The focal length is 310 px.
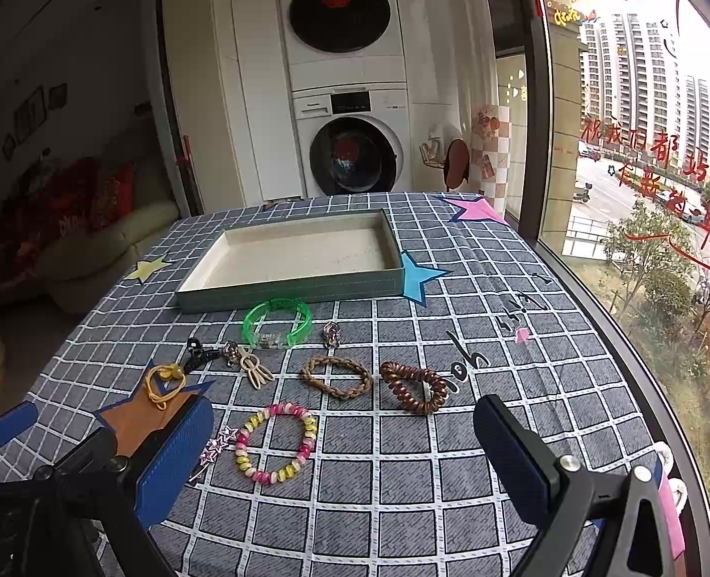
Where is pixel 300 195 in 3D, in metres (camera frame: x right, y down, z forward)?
(-0.306, -0.533, 1.684)

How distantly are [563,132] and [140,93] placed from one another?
2641mm

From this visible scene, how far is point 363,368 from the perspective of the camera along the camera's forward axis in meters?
0.263

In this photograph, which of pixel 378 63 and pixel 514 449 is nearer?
pixel 514 449

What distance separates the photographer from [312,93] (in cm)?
134.3

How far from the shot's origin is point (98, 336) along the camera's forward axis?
0.340 meters

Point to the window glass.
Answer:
(652, 168)

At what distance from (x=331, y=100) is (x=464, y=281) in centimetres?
139.1

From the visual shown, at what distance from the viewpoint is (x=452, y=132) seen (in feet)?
4.406

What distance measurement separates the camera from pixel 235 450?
0.204 metres

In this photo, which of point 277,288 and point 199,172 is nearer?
point 277,288

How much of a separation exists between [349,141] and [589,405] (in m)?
1.482

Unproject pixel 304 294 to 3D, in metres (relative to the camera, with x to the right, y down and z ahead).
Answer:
(-0.058, 0.006, 0.355)

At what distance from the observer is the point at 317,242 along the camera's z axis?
19.41 inches

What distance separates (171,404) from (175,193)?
4.761 feet

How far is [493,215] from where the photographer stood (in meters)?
0.569

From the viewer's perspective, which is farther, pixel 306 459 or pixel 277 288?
pixel 277 288

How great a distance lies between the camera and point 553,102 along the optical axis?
91.4 centimetres
